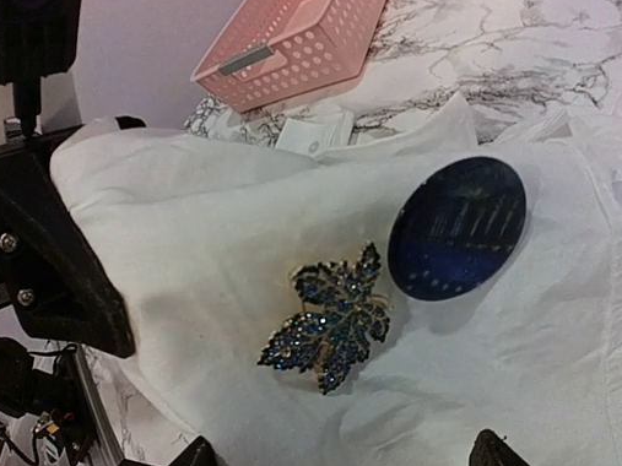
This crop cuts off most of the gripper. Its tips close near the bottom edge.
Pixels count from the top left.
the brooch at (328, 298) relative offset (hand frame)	0.2 in left, 1.2 in up and 1.0 in forward
